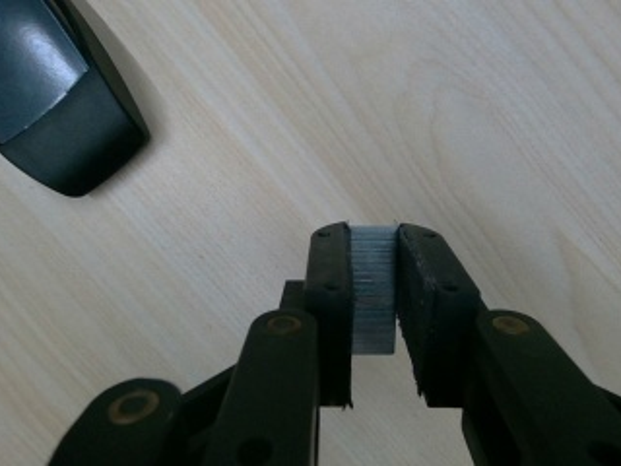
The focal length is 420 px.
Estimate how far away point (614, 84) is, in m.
0.150
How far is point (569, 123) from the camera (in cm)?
15.2
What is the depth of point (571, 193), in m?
0.156
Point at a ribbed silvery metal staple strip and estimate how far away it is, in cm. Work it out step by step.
Position in the image: (373, 286)
Endpoints: (373, 226), (373, 354)
Apparent size = 354 − 226 = 128 px
Actual size ≈ 3.4 cm
Depth = focal length × actual size / apparent size = 420 × 3.4 / 128 = 11.2 cm
